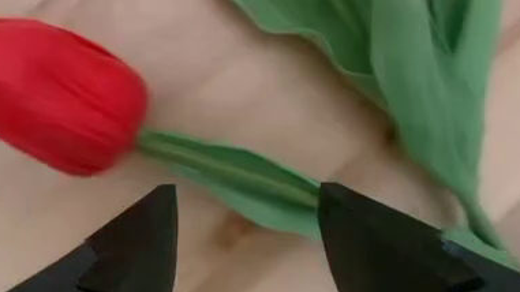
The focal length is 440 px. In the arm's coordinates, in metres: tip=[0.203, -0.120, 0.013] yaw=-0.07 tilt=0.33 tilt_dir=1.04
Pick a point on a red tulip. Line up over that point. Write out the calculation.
Red tulip: pixel (49, 96)
Where the gripper would land: (225, 189)
Error right in the picture ≈ -0.047 m
Error up in the picture ≈ 0.028 m
Picture right, in the arm's axes = (cos(yaw), sin(yaw)) = (cos(-0.07), sin(-0.07)) = (0.998, -0.070)
Picture up, in the arm's axes = (-sin(yaw), cos(yaw)) = (0.070, 0.998)
Move = error right × picture right + error up × picture up = -0.047 × (0.998, -0.070) + 0.028 × (0.070, 0.998) = (-0.045, 0.031) m
New position = tip + move = (0.203, -0.120) + (-0.045, 0.031) = (0.158, -0.089) m
Length of the move = √((-0.045)² + 0.031²) = 0.055 m
Lined up already (within 0.02 m)? 0.055 ≥ 0.02, so no
